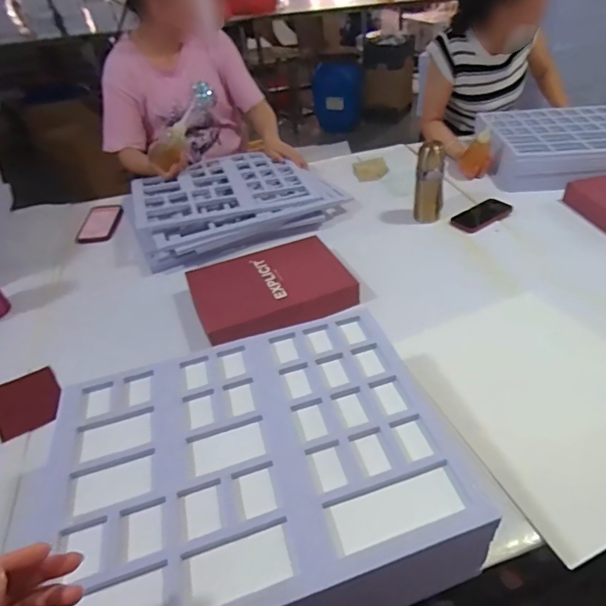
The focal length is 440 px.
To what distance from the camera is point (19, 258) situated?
110.0 cm

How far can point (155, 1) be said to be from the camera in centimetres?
135.0

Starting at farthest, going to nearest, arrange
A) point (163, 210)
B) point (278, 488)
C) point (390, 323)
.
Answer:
point (163, 210), point (390, 323), point (278, 488)

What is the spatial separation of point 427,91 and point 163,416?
4.674 feet

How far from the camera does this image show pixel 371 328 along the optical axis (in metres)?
0.642

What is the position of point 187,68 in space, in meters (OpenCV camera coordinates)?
(-0.365, -0.754, 1.496)

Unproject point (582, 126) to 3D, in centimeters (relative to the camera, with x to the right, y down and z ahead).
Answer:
(85.2, -53.7, 128.7)

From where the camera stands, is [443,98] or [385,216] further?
[443,98]

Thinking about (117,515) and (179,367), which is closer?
(117,515)

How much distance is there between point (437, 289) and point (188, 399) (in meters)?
0.574

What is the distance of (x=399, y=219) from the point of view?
113.2 centimetres

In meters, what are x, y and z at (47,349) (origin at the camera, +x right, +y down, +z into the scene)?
(-0.601, 0.112, 1.113)

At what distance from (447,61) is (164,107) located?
0.925 meters

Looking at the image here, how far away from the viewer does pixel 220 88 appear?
1.529m

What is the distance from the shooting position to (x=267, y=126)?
148.3cm

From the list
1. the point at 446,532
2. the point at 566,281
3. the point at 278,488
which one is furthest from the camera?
the point at 566,281

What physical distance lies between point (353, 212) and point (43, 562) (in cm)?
105.2

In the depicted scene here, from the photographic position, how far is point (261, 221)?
1118 millimetres

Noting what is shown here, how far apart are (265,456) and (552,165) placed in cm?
117.3

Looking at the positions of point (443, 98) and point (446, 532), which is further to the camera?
point (443, 98)

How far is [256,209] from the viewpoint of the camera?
45.05 inches

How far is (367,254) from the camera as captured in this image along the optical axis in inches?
39.65

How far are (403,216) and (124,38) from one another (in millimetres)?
998
